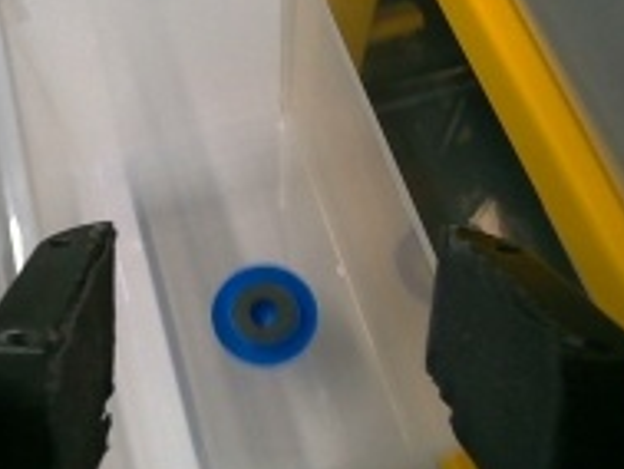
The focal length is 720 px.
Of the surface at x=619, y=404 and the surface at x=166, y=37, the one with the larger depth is the surface at x=166, y=37.
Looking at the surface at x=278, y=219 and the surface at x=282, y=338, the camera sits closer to the surface at x=282, y=338.
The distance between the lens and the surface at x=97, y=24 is 17.8 centimetres.
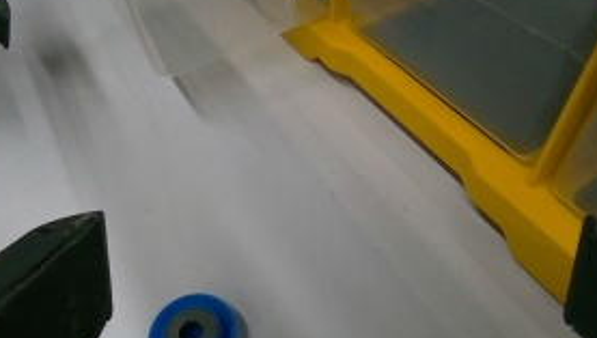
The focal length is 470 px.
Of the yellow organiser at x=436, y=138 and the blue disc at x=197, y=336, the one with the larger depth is the yellow organiser.
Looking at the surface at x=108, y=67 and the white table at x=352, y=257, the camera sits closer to the white table at x=352, y=257.
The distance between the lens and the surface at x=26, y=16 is 30.4 centimetres.
